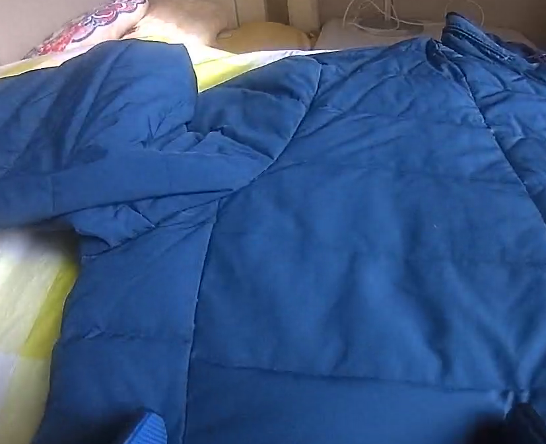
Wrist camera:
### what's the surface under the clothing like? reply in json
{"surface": "fabric sheet", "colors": ["yellow", "white"], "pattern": "checked"}

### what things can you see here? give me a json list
["quilted jacket", "checked sheet", "patterned fabric item", "white cable", "gripper tips"]

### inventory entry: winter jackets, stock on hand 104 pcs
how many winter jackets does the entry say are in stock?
104 pcs

### How far off is the spot at column 181, row 275 from whoever took this picture? Report lengths in cm. Roughly is fine. Digits only.
13

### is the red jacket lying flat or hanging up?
the jacket is blue, not red, and it's lying flat.

